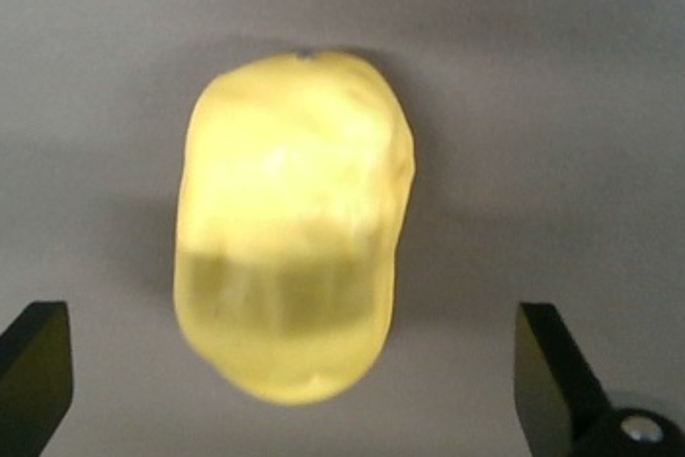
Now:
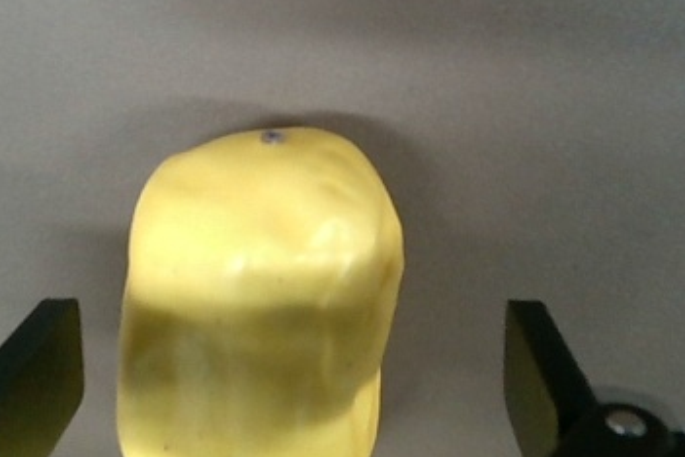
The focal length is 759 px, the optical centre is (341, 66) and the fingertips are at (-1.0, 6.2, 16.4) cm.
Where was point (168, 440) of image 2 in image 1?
[218, 306]
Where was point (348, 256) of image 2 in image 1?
[369, 150]
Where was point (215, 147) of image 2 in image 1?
[258, 64]
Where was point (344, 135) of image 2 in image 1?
[365, 62]
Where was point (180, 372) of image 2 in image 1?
[228, 248]
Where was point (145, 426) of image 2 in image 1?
[198, 296]
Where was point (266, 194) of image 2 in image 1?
[301, 98]
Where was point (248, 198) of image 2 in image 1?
[287, 102]
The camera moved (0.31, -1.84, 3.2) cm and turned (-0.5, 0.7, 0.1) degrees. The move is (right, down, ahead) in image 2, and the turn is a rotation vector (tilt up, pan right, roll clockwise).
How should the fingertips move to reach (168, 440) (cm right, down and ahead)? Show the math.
Same point in image 1: (218, 306)
Lens distortion: small
With the camera's turn undone = (218, 306) rotated by (0.5, -0.7, -0.1) degrees = (209, 299)
Shift in y = 299 - 440 = -141 px
Pixels from centre = 299 - 66 = 233 px
Depth = (focal length * move down - pixels from centre * move ahead) / shift = (759 * (-1.84) - 233 * 3.2) / (-141) = (-1396.56 - 745.6) / (-141) = -2142.16 / (-141) = 15.2 cm
Right of the camera = (x - centre x) * depth / focal length = (168 - 341) * 15.2 / 759 = -3.5 cm
Down from the camera = (y - centre y) * depth / focal length = (440 - 66) * 15.2 / 759 = 7.5 cm
Offset = (right, down, depth) - fingertips = (-3.5, 7.5, 15.2) - (-1.0, 6.2, 16.4) = (-2.5, 1.3, -1.2) cm
Would the fingertips close on that exact spot? maybe
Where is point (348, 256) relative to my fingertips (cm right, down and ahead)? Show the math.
Same point in image 1: (369, 150)
Lens distortion: small
With the camera's turn undone = (369, 150) rotated by (0.5, -0.7, -0.1) degrees = (360, 143)
Shift in y = 143 - 256 = -113 px
Pixels from centre = 143 - 66 = 77 px
Depth = (focal length * move down - pixels from centre * move ahead) / shift = (759 * (-1.84) - 77 * 3.2) / (-113) = (-1396.56 - 246.4) / (-113) = -1642.96 / (-113) = 14.5 cm
Right of the camera = (x - centre x) * depth / focal length = (348 - 341) * 14.5 / 759 = 0.1 cm
Down from the camera = (y - centre y) * depth / focal length = (256 - 66) * 14.5 / 759 = 3.6 cm
Offset = (right, down, depth) - fingertips = (0.1, 3.6, 14.5) - (-1.0, 6.2, 16.4) = (1.1, -2.6, -1.9) cm
Would the fingertips close on that exact spot? no
